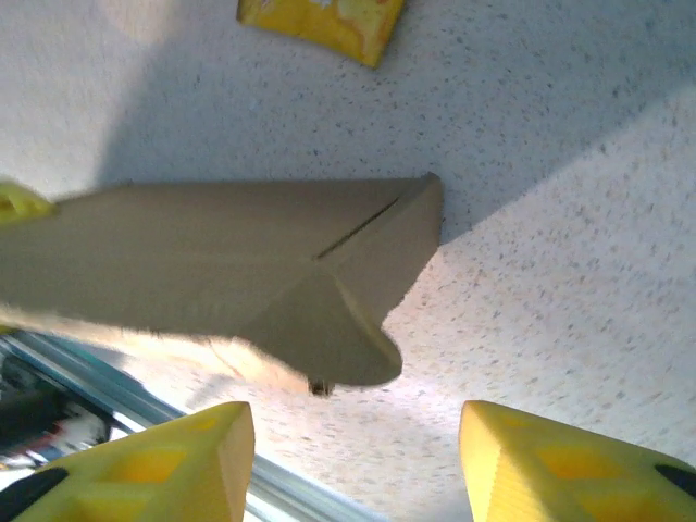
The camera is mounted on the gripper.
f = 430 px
In the end effector's own frame, reaching the grey metal rail takes a move of 6.2 cm left, 26.3 cm down and 16.8 cm forward.
Along the gripper's own axes, the cardboard near (269, 282) is offset from the fingertips by 2.6 cm left, 1.0 cm up and 4.6 cm forward.
